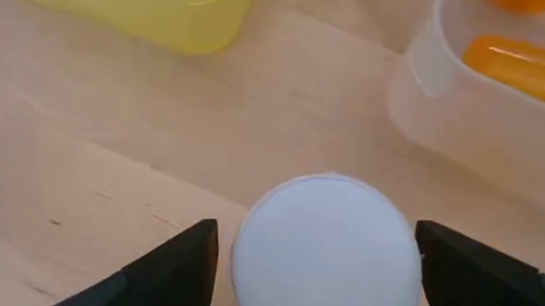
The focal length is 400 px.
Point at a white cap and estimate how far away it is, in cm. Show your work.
Location: (328, 266)
Opposite edges: (232, 272), (420, 272)
Apparent size = 420 - 232 = 188 px
Real size: about 4.4 cm
Distance = focal length * real size / apparent size = 400 * 4.4 / 188 = 9.4 cm
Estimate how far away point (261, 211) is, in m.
0.093
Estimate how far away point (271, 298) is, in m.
0.088
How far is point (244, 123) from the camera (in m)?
0.169
